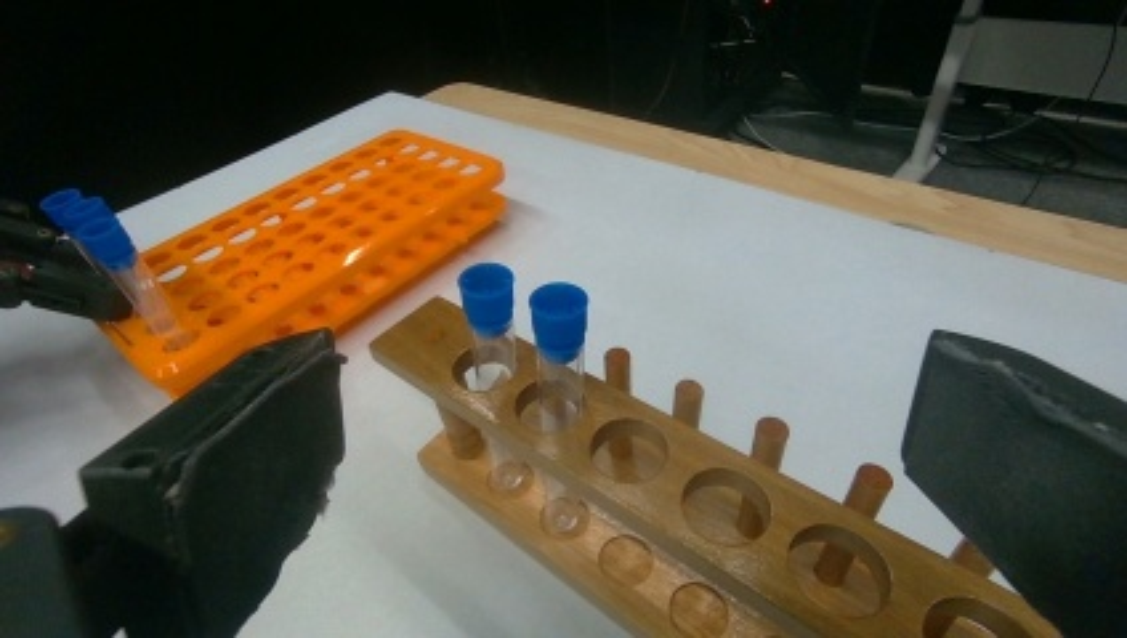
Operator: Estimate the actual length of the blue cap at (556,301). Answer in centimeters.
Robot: It comes to about 2.3cm.
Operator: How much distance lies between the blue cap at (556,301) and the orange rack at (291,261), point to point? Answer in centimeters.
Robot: Around 23.1cm.
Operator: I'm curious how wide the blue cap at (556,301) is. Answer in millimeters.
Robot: I'd put it at 15mm.
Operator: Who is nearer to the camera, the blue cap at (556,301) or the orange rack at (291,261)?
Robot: The blue cap is nearer.
